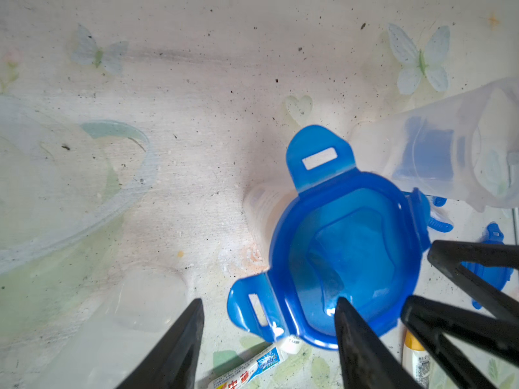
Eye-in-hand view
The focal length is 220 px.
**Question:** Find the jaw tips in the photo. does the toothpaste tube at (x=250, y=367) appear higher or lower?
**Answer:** In the photo, the toothpaste tube at (x=250, y=367) appears lower than the jaw tips.

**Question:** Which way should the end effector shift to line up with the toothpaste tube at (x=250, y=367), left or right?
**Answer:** Easy: left.

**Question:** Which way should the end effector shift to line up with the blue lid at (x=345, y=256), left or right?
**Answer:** Easy: right.

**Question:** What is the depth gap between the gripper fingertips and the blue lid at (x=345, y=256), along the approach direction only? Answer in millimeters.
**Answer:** I'd say 22 millimeters.

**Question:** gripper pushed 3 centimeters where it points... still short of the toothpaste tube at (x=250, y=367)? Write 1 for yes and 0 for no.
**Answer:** 1

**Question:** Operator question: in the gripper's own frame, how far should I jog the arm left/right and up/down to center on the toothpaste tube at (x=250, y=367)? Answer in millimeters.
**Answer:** Move 24 millimeters to the left and 187 millimeters down.

